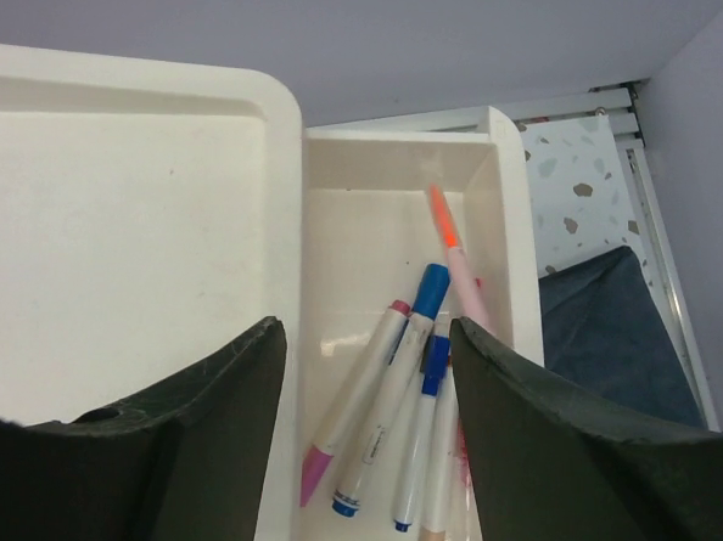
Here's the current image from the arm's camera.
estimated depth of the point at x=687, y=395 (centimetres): 41.5
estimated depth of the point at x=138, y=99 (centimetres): 20.7
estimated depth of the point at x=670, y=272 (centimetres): 47.2
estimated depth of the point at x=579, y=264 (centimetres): 43.2
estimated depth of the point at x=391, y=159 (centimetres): 25.2
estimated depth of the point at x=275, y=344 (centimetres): 13.5
